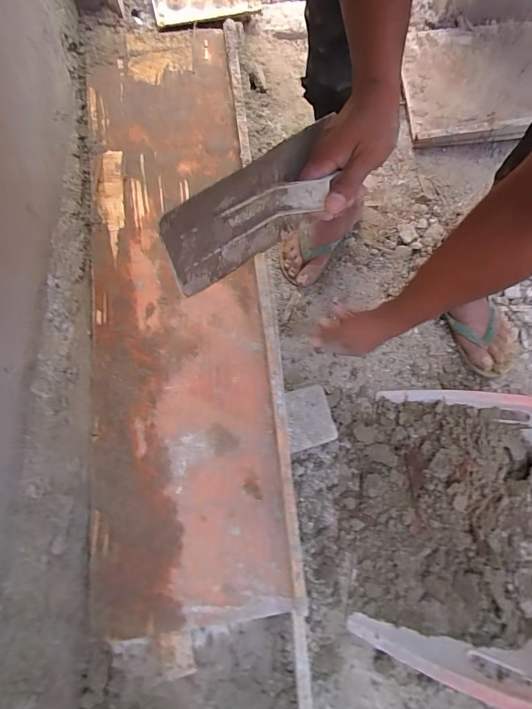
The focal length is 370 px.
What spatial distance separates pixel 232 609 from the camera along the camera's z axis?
0.56 m

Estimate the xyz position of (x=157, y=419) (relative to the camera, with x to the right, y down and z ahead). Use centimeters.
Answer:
(-17.3, 10.1, 61.6)

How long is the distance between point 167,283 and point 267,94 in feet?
1.71

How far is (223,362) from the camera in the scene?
62.8cm

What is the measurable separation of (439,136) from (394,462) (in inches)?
29.45

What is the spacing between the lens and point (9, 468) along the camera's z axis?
501mm

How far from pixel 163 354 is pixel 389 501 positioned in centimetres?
45.5

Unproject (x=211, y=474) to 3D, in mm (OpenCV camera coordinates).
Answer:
(-83, 183, 595)

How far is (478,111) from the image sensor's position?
844 millimetres

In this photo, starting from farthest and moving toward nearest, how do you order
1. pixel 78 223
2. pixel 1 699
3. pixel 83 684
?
pixel 78 223
pixel 83 684
pixel 1 699

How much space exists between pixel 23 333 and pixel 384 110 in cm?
53.6

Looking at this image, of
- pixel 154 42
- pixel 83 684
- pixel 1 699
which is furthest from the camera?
pixel 154 42

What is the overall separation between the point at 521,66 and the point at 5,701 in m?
1.47

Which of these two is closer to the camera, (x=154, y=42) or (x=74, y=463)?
(x=74, y=463)

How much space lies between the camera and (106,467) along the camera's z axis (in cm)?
60.7

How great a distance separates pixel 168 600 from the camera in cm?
56.9

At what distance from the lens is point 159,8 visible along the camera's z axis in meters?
0.83

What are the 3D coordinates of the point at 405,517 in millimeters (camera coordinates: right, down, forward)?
(232, 264, 614)

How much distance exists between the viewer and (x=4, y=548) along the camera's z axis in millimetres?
483

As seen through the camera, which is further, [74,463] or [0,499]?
[74,463]

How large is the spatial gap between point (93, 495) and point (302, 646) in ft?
1.24

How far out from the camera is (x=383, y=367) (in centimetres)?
73.2
